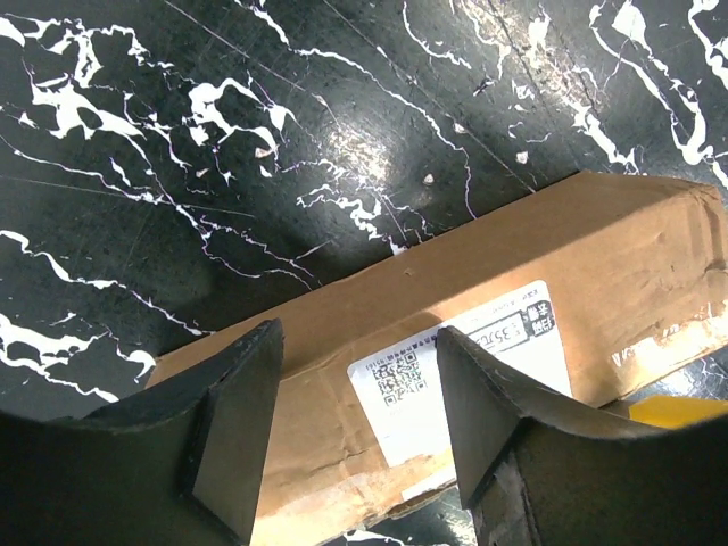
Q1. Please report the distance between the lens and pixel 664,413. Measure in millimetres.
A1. 153

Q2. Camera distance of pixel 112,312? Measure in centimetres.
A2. 19.7

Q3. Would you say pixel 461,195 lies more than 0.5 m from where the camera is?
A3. no

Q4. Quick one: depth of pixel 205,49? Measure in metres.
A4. 0.178

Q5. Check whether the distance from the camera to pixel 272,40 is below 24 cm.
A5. yes

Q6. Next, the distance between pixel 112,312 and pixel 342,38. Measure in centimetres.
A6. 15.7

